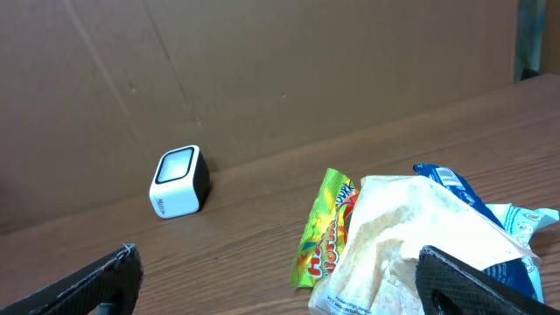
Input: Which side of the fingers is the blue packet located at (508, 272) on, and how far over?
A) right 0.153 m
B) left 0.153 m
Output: A)
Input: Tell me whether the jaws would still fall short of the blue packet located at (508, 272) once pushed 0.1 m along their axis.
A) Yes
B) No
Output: B)
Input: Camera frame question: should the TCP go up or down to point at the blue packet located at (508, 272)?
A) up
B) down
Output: B)
